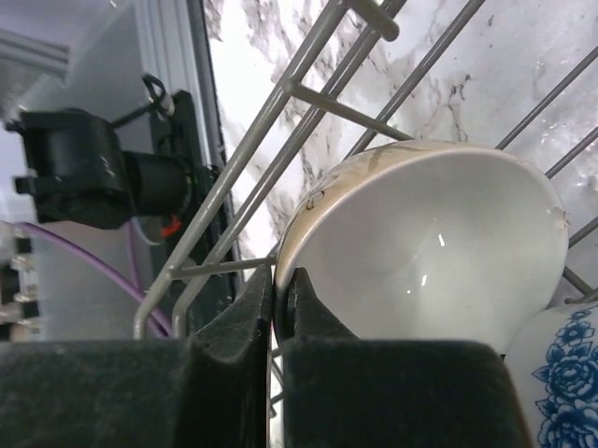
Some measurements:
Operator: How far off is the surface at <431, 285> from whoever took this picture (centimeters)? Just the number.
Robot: 17.7
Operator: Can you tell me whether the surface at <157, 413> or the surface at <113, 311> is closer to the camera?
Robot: surface at <157, 413>
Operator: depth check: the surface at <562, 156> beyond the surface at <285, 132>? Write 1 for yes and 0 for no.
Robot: 0
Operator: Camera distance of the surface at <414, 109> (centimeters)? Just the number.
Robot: 24.6
